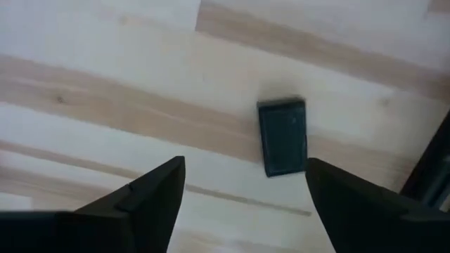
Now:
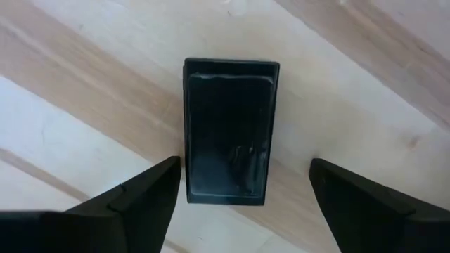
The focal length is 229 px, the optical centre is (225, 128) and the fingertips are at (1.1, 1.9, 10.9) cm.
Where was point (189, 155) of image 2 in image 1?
[267, 155]
